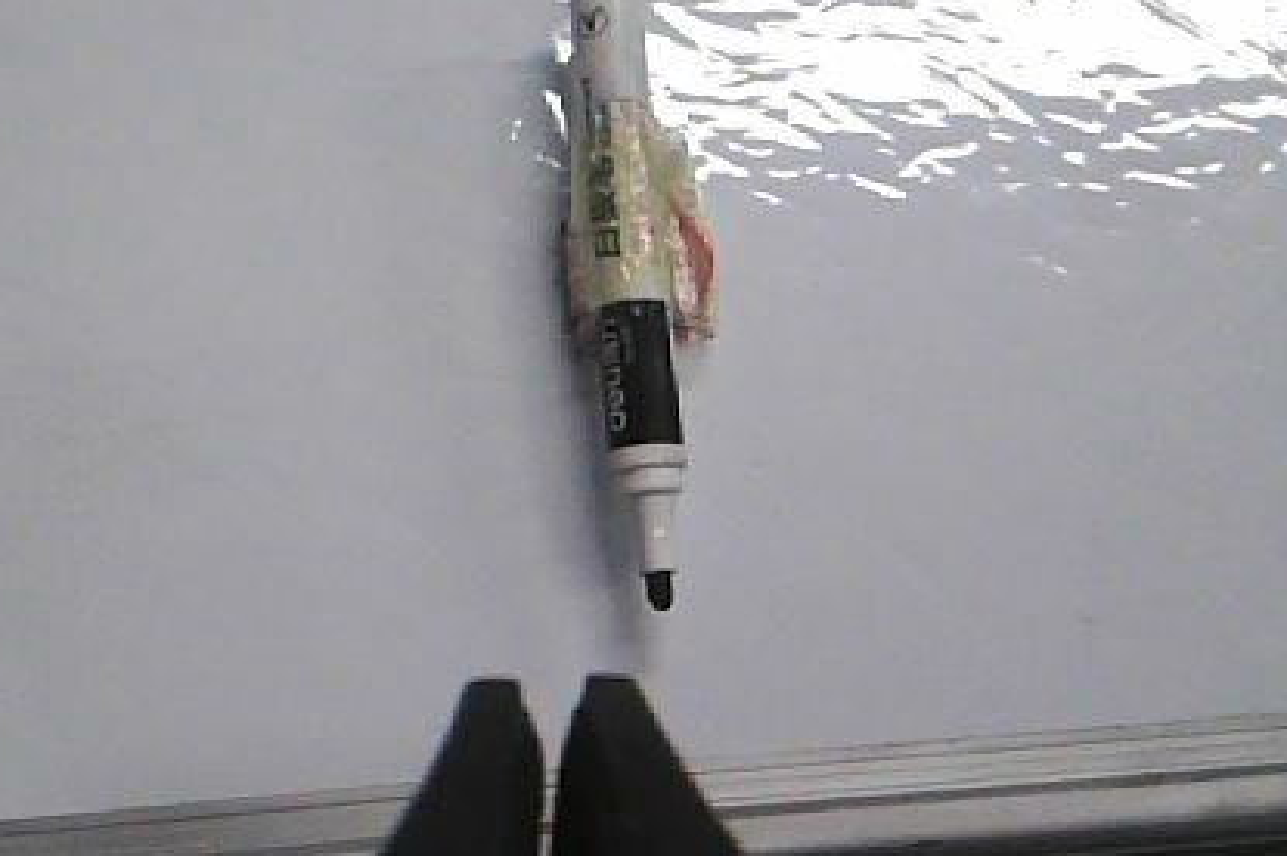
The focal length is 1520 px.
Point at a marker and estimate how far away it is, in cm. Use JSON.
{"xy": [618, 215], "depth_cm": 28.8}
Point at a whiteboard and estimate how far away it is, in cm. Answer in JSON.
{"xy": [72, 401], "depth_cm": 30.2}
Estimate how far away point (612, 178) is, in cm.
29.0
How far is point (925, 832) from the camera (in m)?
0.278
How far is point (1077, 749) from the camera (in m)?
0.286
